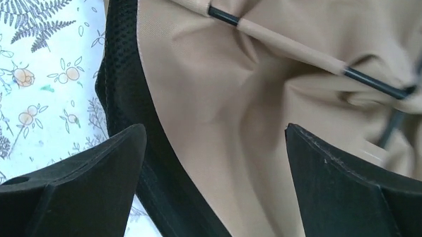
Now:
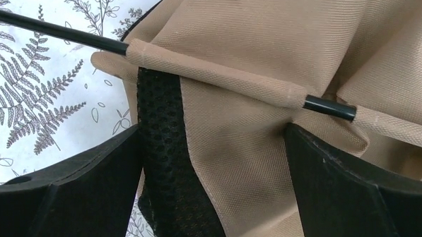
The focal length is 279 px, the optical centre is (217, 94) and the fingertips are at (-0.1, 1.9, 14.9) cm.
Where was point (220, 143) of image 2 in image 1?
[160, 43]
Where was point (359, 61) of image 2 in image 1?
out of view
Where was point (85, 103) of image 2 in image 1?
[75, 21]
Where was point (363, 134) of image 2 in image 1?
[251, 50]
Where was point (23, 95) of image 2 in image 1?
[30, 7]
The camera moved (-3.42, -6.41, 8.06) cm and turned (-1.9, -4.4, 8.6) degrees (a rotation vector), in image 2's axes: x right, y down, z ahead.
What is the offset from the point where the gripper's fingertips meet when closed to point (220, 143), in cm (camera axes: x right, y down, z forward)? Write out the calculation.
Match in image 1: (160, 43)
Lens distortion: small
Without the rotation = (160, 43) rotated by (1.9, 4.4, -8.6) degrees = (174, 42)
Disparity in y = 42 - 143 = -101 px
Pixels from centre = 42 - 94 = -52 px
Depth = (focal length · move down - pixels from centre · move ahead) / disparity = (279 · (-6.41) - (-52) · 8.06) / (-101) = (-1788.39 - (-419.12)) / (-101) = -1369.27 / (-101) = 13.6 cm
Right of the camera = (x - centre x) · depth / focal length = (220 - 217) · 13.6 / 279 = 0.1 cm
Down from the camera = (y - centre y) · depth / focal length = (143 - 94) · 13.6 / 279 = 2.4 cm
Offset = (right, down, depth) - fingertips = (0.1, 2.4, 13.6) - (-0.1, 1.9, 14.9) = (0.2, 0.5, -1.3) cm
Between the fingers? yes
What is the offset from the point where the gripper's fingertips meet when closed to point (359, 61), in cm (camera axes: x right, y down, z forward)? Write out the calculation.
Match in image 1: out of view, so can't triangulate
Depth by eye ≈ 13.8 cm
Right of the camera = (x - centre x) · depth / focal length = (359 - 217) · 13.8 / 279 = 7.0 cm
Down from the camera = (y - centre y) · depth / focal length = (61 - 94) · 13.8 / 279 = -1.6 cm
Offset = (right, down, depth) - fingertips = (7.0, -1.6, 13.8) - (-0.1, 1.9, 14.9) = (7.1, -3.5, -1.1) cm
Between the fingers? no
